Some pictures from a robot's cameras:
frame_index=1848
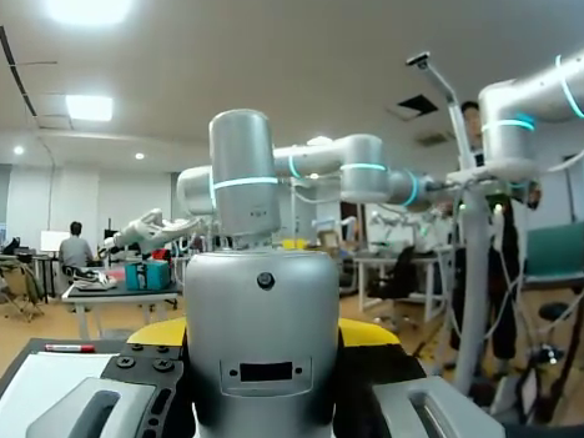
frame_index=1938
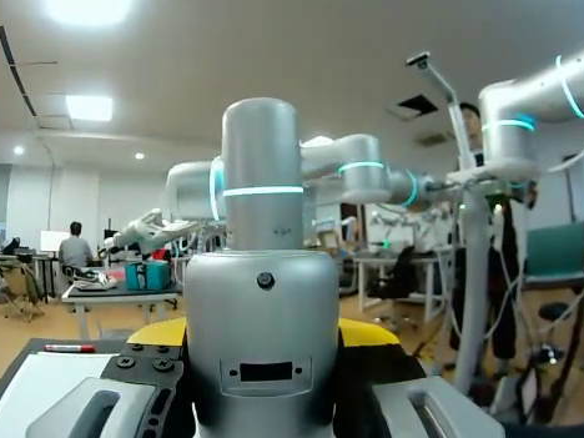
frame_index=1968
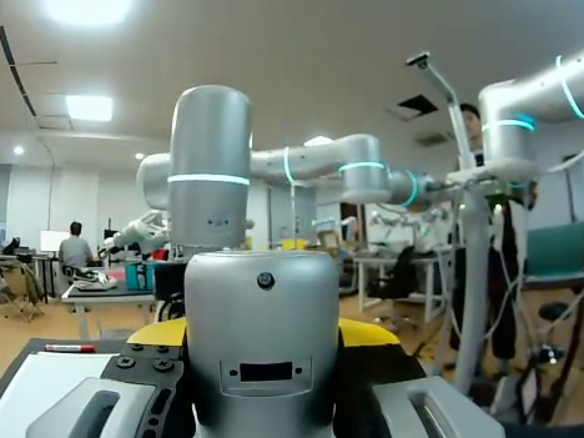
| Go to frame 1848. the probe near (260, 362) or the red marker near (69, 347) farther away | the red marker |
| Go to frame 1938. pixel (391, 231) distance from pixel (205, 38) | 3.37 metres |
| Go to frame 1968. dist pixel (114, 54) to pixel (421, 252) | 3.82 metres |
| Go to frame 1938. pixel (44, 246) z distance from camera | 2.86 metres |
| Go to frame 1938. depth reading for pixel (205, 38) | 1.70 metres |
